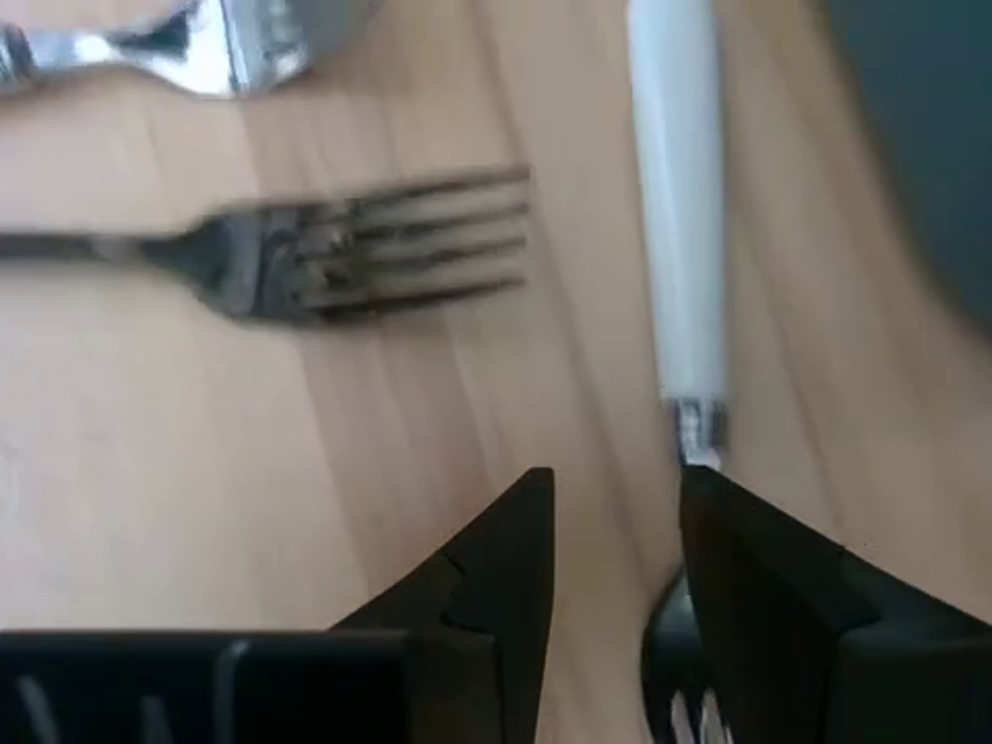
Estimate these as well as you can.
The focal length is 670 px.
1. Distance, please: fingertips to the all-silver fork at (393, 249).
6.6 cm
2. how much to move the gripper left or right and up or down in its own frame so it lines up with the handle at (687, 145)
1.3 cm right; 5.2 cm up
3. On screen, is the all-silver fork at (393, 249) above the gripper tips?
yes
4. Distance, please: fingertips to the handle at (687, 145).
6.6 cm
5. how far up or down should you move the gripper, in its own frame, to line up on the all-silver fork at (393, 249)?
3.3 cm up
